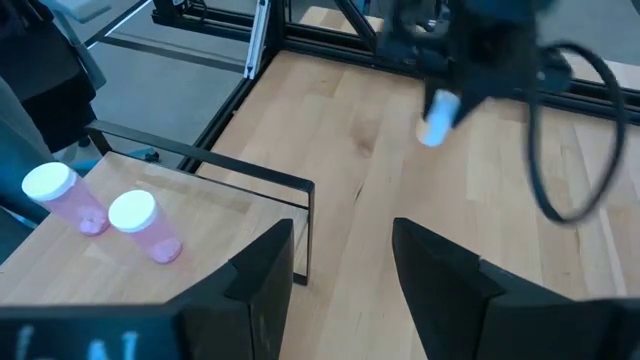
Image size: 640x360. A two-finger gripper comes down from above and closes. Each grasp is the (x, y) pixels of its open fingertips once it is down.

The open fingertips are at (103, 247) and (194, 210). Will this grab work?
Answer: Yes

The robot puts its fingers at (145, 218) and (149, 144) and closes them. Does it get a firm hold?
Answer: No

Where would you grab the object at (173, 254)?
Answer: [[116, 255], [181, 208]]

